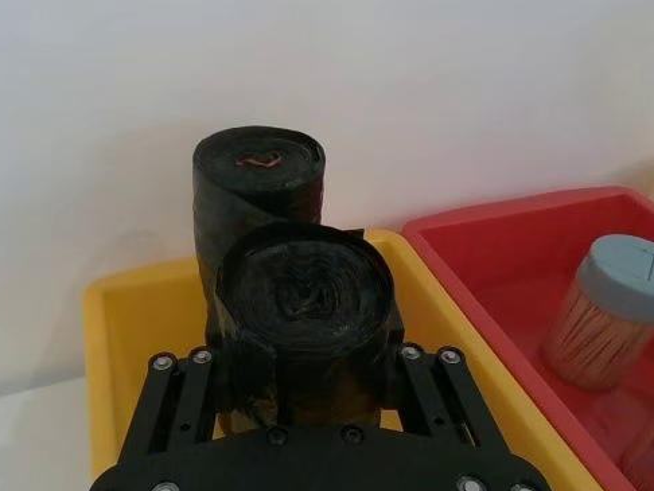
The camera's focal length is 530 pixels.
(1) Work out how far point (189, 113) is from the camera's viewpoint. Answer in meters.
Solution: I'd estimate 0.244 meters.
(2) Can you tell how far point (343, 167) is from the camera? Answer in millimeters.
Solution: About 302 millimeters.
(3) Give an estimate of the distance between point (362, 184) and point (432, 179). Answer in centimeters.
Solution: approx 5.2 centimeters
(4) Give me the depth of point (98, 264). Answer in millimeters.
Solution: About 269 millimeters.
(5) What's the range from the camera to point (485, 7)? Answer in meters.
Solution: It's 0.286 meters away.
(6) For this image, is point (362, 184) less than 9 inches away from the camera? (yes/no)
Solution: No.
